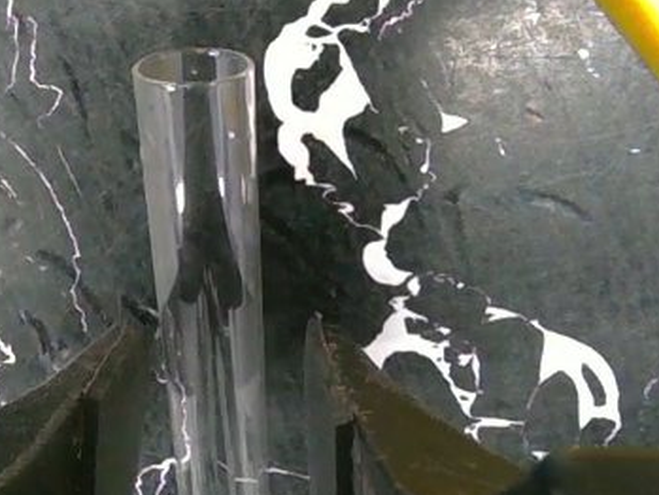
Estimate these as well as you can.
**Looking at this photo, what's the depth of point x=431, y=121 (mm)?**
Roughly 134 millimeters.

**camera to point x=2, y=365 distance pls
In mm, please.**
Roughly 159 millimeters.

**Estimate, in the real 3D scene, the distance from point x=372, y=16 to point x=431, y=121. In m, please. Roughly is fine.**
Roughly 0.02 meters.

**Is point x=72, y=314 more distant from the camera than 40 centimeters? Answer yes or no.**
No.

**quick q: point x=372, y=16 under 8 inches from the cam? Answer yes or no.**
Yes.

